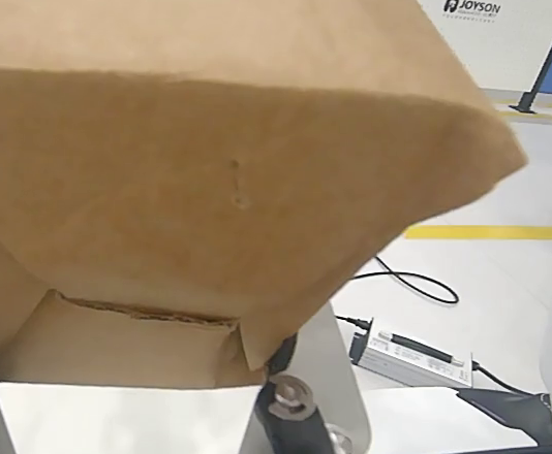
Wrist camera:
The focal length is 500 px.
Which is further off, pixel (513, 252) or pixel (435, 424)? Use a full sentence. Between pixel (513, 252) and pixel (435, 424), the object deeper in the scene is pixel (513, 252).
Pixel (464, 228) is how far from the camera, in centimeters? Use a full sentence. The distance between the camera and pixel (464, 228) comes out to 218 cm.
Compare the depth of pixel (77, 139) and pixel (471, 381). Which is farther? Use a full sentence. Comparing how far pixel (77, 139) and pixel (471, 381) are from the camera, the farther is pixel (471, 381).
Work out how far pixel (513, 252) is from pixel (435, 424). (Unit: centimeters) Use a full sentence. Taking depth into account, pixel (513, 252) and pixel (435, 424) are 150 cm apart.
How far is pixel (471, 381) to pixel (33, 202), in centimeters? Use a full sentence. Pixel (471, 381) and pixel (33, 202) sit about 142 cm from each other.
